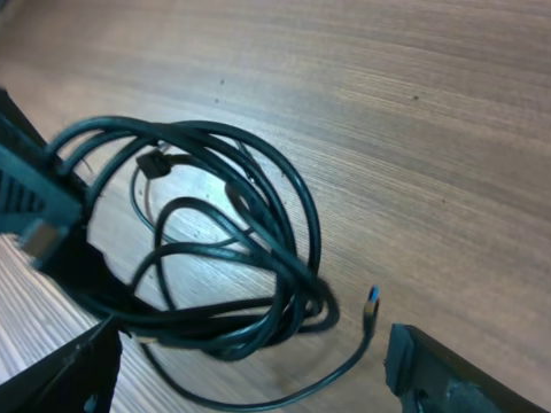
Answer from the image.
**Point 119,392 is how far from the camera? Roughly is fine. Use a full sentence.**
The distance from the camera to point 119,392 is 0.34 metres.

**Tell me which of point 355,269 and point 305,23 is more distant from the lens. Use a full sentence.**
For point 355,269 versus point 305,23, the deeper object is point 305,23.

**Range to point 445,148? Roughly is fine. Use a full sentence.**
Judging by eye, point 445,148 is 0.34 metres from the camera.

